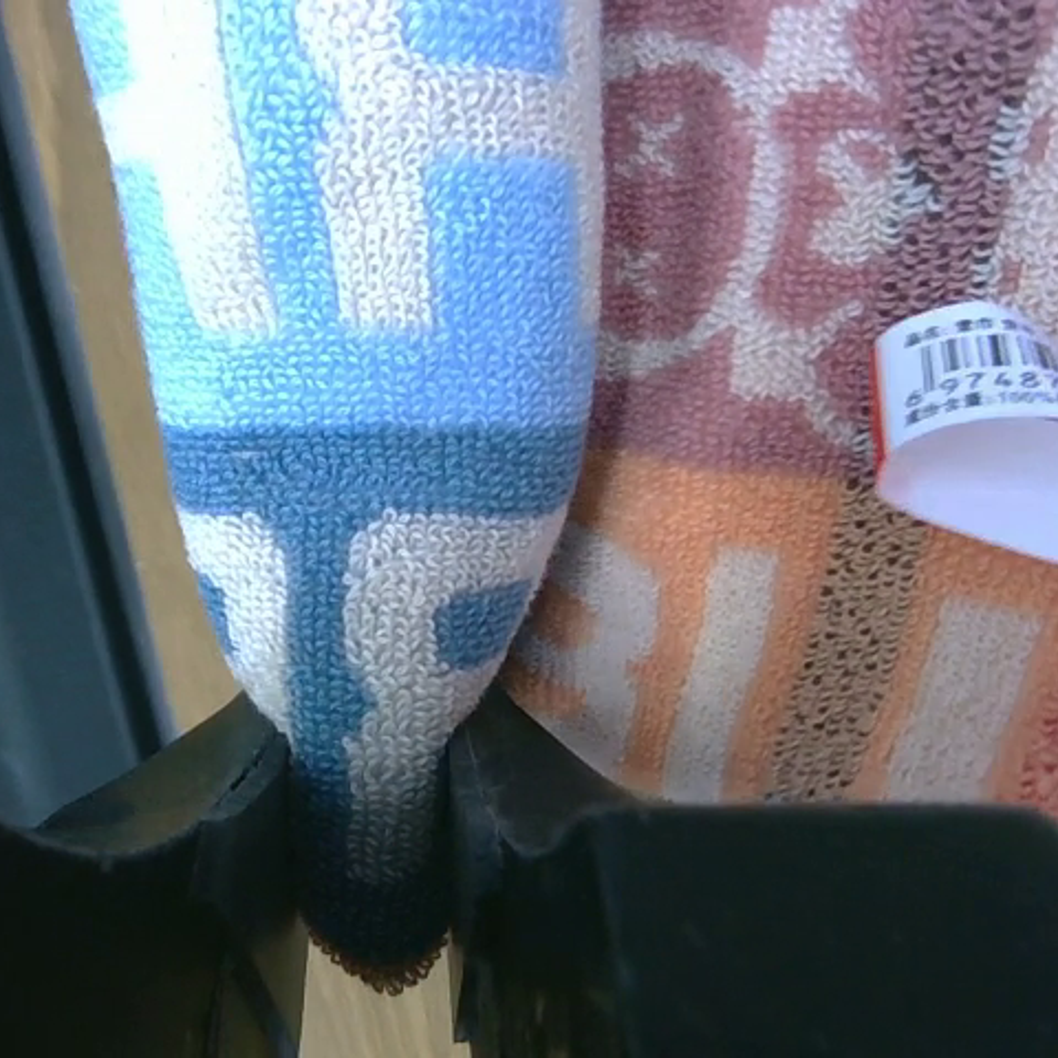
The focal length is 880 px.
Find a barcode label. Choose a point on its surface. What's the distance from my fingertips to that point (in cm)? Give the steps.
Where the fingertips would meet: pixel (383, 648), depth ≈ 14.9 cm
Barcode label: pixel (995, 408), depth ≈ 8.1 cm
Ahead = object depth - fingertip depth = 8.1 - 14.9 = -6.8 cm
Right of the fingertips ≈ 5.9 cm
Down from the fingertips ≈ -3.1 cm
Total distance = sqrt(ahead^2 + right^2 + down^2) = sqrt((-6.8)^2 + 5.9^2 + (-3.1)^2) = 9.5 cm
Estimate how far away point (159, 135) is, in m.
0.085
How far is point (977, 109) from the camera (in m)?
0.094
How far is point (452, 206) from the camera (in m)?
0.084
